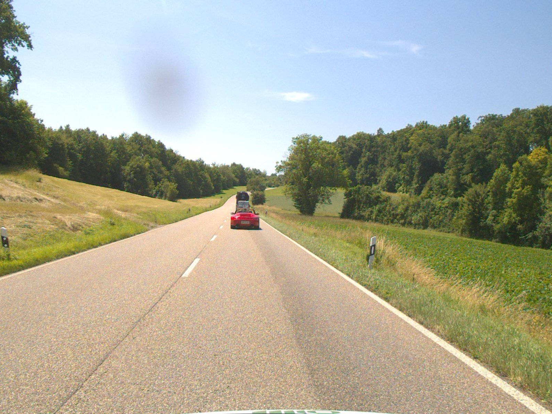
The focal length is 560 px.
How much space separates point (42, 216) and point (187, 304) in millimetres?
18968

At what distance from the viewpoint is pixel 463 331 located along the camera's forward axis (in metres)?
6.68

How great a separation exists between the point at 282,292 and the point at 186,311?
2.31 meters

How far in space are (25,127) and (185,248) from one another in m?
61.9

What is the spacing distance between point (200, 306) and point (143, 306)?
878 millimetres

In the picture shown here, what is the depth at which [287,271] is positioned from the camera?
13.3 meters

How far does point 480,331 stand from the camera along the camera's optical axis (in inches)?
256

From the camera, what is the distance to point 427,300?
335 inches

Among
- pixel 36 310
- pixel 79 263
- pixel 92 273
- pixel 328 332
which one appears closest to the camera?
pixel 328 332

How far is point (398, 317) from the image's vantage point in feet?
26.1

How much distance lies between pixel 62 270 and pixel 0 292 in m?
3.27

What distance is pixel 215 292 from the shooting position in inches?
386

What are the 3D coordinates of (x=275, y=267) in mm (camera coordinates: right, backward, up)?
(-17, -13852, -1429)

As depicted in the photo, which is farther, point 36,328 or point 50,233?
point 50,233

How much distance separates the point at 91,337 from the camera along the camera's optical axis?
650 centimetres

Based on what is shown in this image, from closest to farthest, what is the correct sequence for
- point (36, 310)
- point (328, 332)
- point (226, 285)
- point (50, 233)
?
point (328, 332) → point (36, 310) → point (226, 285) → point (50, 233)

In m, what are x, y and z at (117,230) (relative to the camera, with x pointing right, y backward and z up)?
(-7.71, -26.91, -1.09)

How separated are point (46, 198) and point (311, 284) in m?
33.1

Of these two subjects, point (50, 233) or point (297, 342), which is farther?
point (50, 233)

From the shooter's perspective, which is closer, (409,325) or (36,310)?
(409,325)

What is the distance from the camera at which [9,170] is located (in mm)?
63053

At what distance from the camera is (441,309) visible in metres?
7.92

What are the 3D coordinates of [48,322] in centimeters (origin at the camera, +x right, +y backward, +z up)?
(-297, -723, -144)
